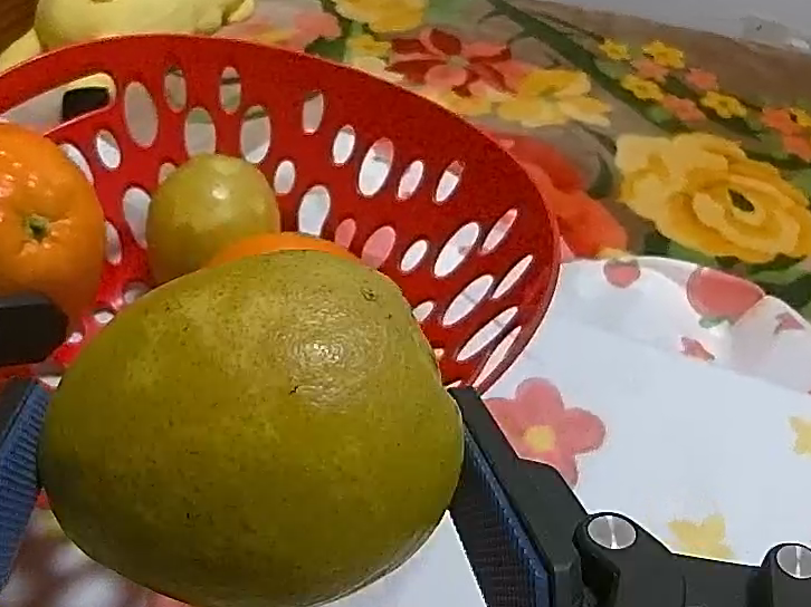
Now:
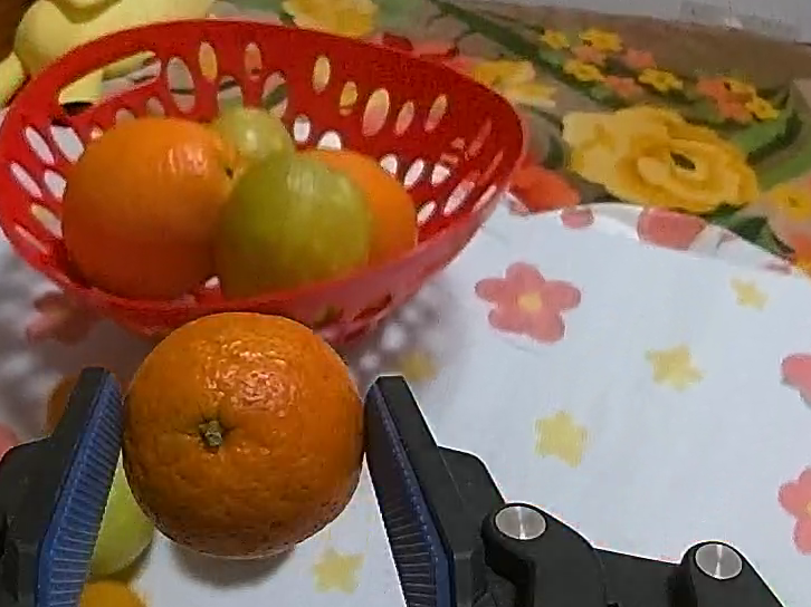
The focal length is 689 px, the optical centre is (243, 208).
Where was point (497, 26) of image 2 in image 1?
[553, 30]
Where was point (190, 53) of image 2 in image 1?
[154, 76]
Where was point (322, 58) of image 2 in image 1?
[315, 93]
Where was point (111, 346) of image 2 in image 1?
hidden
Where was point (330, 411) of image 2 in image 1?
moved
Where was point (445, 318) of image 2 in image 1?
hidden
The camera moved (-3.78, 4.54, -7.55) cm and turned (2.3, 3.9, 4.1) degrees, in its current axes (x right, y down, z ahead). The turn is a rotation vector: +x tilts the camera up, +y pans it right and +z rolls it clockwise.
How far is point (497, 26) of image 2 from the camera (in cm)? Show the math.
Match in image 1: (553, 30)
Lens distortion: too large to triangulate
Estimated depth ≈ 125.0 cm
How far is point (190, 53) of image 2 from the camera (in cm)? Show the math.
Match in image 1: (154, 76)
Lens distortion: small
Without the rotation = (154, 76) rotated by (-2.3, -3.9, -4.1) degrees = (98, 111)
Disparity in x = 98 − 190 = -92 px
Pixels from centre = 98 − 243 = -145 px
Depth = (focal length × move right − pixels from centre × move ahead) ÷ disparity = (689 × (-3.78) − (-145) × (-7.55)) ÷ (-92) = (-2604.42 − 1094.75) ÷ (-92) = -3699.17 ÷ (-92) = 40.2 cm
